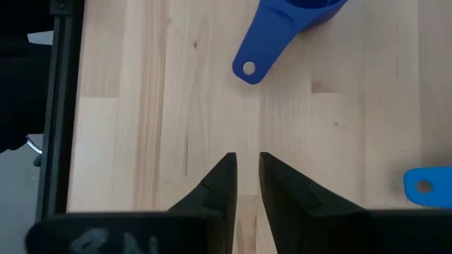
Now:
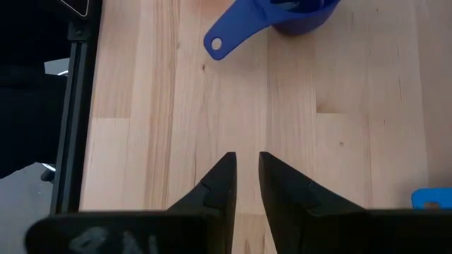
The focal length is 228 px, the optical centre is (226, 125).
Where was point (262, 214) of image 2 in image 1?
[255, 195]
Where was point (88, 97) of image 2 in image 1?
[74, 76]
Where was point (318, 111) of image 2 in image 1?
[313, 92]
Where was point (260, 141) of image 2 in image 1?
[253, 121]
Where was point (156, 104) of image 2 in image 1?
[146, 83]
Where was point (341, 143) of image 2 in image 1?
[336, 124]
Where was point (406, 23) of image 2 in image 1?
out of view
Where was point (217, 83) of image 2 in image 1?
[210, 61]
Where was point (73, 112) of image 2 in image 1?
[59, 91]
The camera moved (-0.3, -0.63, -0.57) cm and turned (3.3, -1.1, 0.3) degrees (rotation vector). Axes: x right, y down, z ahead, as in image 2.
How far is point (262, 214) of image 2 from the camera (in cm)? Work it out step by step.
Match in image 1: (255, 195)
Lens distortion: small
Without the rotation = (255, 195) rotated by (-3.3, 1.1, -0.3) degrees = (260, 210)
Shift in y = 210 − 214 = -4 px, too small to triangulate
Depth ≈ 19.7 cm
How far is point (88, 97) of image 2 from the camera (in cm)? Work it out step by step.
Match in image 1: (74, 76)
Lens distortion: small
Without the rotation = (74, 76) rotated by (-3.3, 1.1, -0.3) degrees = (82, 91)
Shift in x = 82 − 88 = -6 px, too small to triangulate
Depth ≈ 22.9 cm
